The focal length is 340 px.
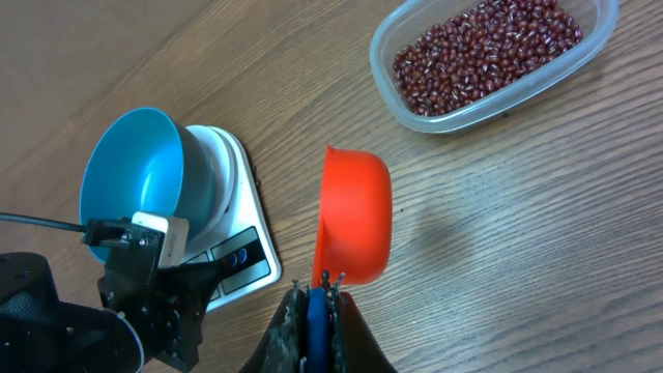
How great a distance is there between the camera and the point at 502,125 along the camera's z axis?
293mm

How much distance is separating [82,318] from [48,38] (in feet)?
1.556

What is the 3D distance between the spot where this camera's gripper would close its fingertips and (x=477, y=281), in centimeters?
22.5

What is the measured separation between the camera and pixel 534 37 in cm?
25.6

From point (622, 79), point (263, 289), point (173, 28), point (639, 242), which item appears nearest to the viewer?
point (639, 242)

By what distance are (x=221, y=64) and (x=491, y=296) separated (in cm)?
43.6

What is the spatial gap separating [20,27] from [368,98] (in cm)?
50.5

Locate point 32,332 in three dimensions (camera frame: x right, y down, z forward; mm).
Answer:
(-167, 83, 188)

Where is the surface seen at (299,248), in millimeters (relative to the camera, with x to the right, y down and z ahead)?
(-30, 67, 358)

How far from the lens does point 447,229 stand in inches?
11.66

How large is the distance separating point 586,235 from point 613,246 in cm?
1.7

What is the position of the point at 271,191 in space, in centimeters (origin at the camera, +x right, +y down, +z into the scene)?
(-6.5, 0.7, 38.9)

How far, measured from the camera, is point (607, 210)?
248mm

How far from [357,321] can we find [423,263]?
0.243m

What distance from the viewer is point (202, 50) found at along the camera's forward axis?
1.640 ft

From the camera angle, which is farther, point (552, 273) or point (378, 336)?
point (378, 336)

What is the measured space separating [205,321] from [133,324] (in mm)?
145

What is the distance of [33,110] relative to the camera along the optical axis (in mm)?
601

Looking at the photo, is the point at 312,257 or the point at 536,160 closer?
the point at 536,160

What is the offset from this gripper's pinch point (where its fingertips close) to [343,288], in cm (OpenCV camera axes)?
(1.5, 6.6, 23.4)

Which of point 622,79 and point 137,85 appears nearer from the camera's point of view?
point 622,79

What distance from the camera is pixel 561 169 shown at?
0.267m

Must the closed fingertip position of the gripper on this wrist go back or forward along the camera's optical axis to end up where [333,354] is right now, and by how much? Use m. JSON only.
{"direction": "back", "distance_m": 0.025}

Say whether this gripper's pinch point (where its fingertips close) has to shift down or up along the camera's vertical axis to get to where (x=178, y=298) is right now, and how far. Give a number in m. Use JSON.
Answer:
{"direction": "down", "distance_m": 0.059}

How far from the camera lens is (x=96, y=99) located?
1.994 ft

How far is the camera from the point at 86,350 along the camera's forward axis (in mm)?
226

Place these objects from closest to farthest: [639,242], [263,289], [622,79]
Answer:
1. [639,242]
2. [622,79]
3. [263,289]
